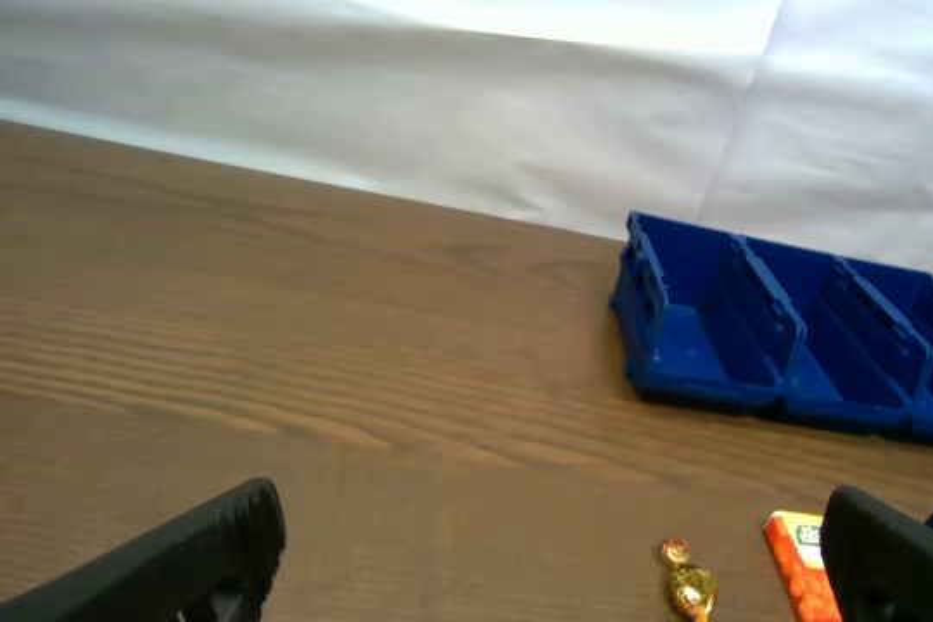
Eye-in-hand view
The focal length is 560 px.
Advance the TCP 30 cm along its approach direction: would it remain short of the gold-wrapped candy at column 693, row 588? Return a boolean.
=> False
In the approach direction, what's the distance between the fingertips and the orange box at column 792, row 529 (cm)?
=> ~15.6 cm
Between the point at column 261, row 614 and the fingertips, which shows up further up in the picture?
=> The fingertips
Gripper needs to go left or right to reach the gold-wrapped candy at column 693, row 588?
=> Right
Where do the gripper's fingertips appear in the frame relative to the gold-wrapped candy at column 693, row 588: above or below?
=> Above
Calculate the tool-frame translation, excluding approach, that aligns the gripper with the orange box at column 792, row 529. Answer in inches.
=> Right by 5.0 in, then down by 6.6 in
